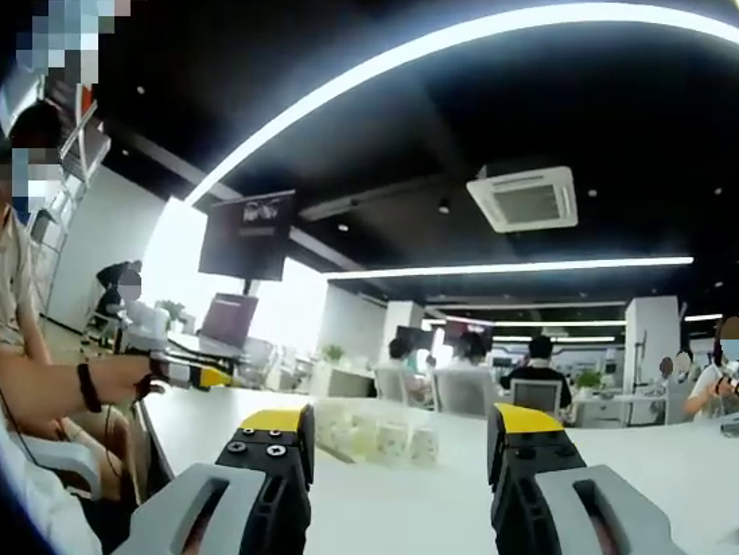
**Is the point at column 486, row 88 at less than 300cm from the camera?**
Yes

**checking depth order, the point at column 627, row 340 or the point at column 343, row 120 nearer the camera?**
The point at column 343, row 120 is the nearer one.

**dist the point at column 498, row 303 to the point at column 269, row 128?**
It comes to 530cm.

**How far is it from the point at column 343, row 120 over to the point at column 504, row 321?**
About 511cm, straight-line.

